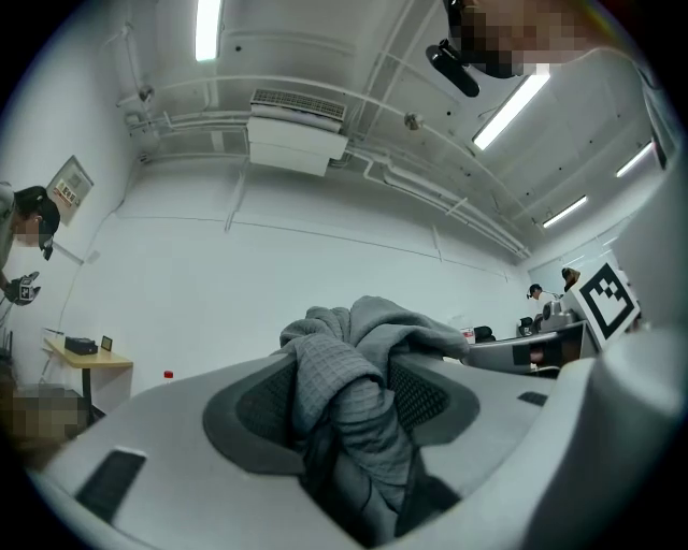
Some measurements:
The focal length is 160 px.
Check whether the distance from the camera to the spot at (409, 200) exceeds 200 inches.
No

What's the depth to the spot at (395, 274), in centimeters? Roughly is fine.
183 centimeters

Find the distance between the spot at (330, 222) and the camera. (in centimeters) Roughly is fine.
183 centimeters

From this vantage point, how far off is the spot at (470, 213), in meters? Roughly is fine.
2.19 meters

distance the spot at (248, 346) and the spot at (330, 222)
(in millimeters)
1494 millimeters

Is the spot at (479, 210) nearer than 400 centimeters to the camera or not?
Yes

